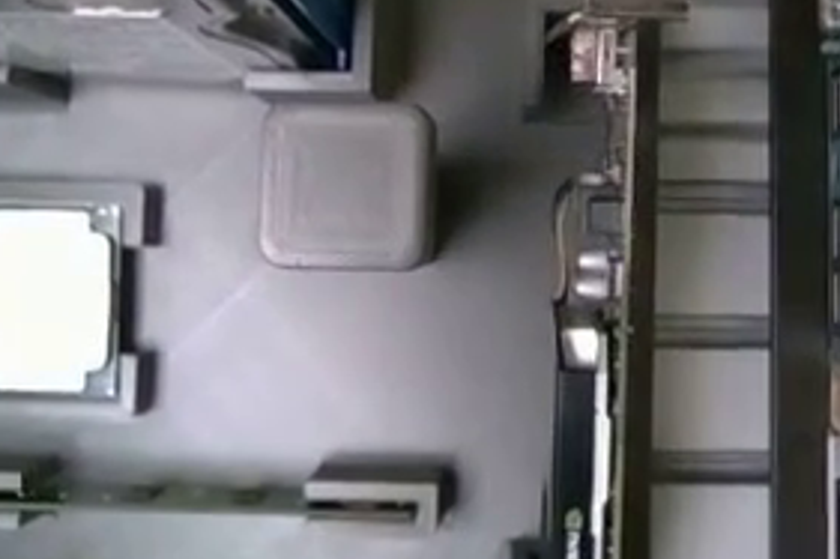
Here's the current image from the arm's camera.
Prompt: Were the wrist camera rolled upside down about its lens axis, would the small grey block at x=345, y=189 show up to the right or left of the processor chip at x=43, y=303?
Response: left

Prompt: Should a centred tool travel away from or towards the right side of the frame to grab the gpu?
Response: towards

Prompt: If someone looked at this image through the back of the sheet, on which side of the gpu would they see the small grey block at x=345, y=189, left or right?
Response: right

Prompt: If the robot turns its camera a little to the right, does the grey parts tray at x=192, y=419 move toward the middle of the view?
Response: no

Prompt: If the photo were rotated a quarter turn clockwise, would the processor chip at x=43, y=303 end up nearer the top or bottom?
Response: top

